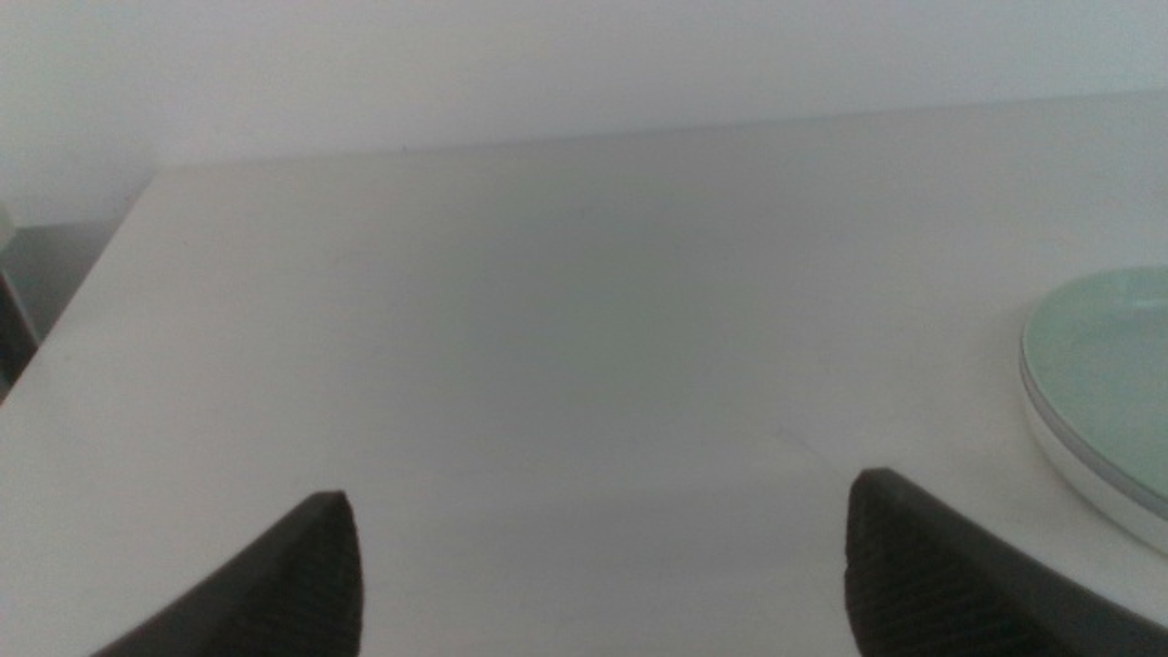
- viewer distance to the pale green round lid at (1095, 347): 38 centimetres
